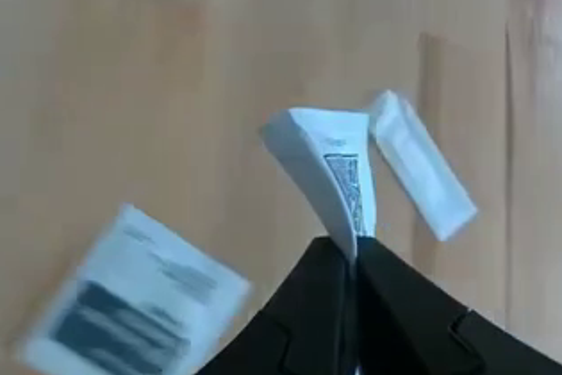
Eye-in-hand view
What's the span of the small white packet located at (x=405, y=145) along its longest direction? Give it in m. Approximately 0.061 m.
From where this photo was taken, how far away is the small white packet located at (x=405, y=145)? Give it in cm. Maybe 22.9 cm.
